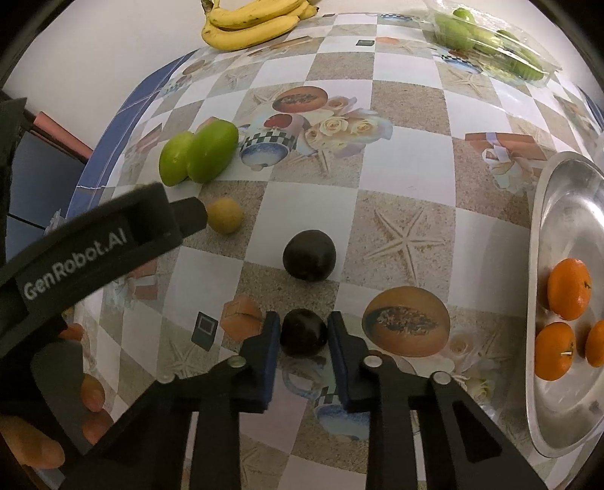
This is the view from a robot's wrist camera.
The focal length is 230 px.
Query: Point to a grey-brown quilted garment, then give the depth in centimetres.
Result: not in this picture
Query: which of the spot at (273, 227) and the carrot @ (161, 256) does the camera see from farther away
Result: can't see any carrot
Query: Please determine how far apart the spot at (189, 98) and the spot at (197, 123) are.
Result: 8.3 cm
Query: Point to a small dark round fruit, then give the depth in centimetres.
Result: (304, 336), 11.4 cm
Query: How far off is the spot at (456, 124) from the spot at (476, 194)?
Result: 6.5 cm
